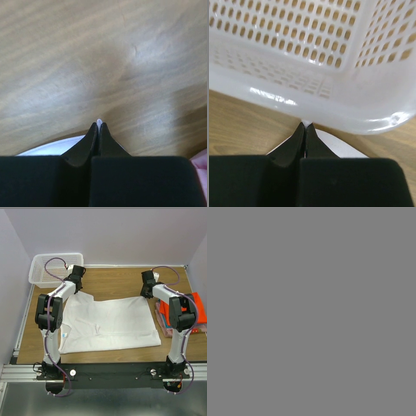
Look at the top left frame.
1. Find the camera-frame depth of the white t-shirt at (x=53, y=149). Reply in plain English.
It's 173mm away.
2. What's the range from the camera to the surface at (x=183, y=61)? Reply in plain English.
149mm or so.
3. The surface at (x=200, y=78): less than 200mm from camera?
yes
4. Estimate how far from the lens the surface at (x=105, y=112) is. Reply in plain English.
163mm or so.
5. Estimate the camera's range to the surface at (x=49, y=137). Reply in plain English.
It's 172mm away.
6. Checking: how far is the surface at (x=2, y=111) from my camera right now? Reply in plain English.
It's roughly 169mm from the lens.
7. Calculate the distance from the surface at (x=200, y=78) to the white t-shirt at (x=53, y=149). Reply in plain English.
I'd say 157mm.
